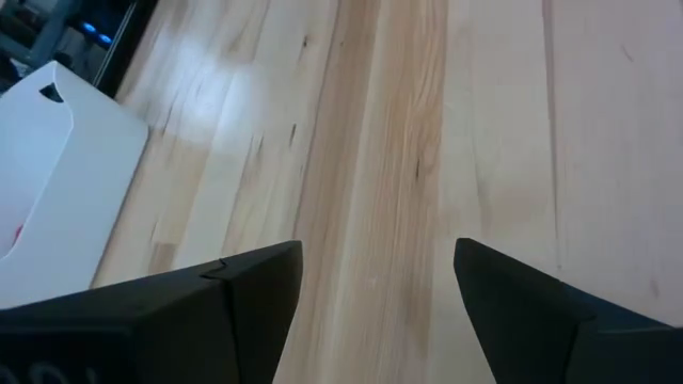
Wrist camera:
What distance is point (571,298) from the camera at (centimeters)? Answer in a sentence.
From where the picture was taken, point (571,298) is about 6.6 centimeters away.

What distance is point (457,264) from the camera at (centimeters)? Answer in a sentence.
From where the picture was taken, point (457,264) is about 10.4 centimeters away.

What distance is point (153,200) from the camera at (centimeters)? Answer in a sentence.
From where the picture was taken, point (153,200) is about 27.7 centimeters away.

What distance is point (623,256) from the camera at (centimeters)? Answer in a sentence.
From where the picture was taken, point (623,256) is about 10.9 centimeters away.

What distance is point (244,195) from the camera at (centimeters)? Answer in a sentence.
From where the picture was taken, point (244,195) is about 21.9 centimeters away.

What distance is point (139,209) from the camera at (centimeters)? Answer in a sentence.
From where the picture was taken, point (139,209) is about 28.2 centimeters away.

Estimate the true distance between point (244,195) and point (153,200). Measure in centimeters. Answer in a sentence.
The vector from point (244,195) to point (153,200) has a length of 10.8 centimeters.

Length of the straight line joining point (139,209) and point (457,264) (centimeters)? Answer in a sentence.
The estimated distance from point (457,264) to point (139,209) is 27.0 centimeters.

